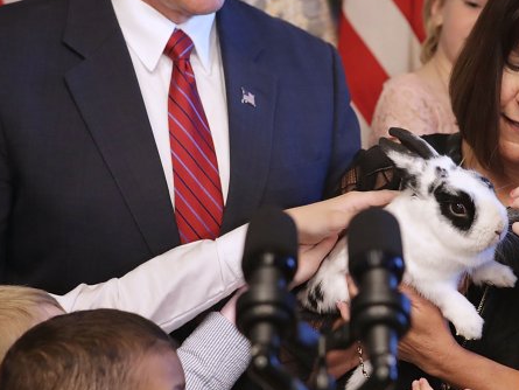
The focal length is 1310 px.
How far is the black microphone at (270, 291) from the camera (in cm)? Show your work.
Edges: (269, 208), (267, 356)
Actual span parallel to the image plane ≈ 15.7 cm
Span in the image = √((269 - 267)² + (356 - 208)²) = 148 px
Distance from the camera = focal length × actual span / span in the image = 1310 × 15.7 / 148 = 139.0 cm
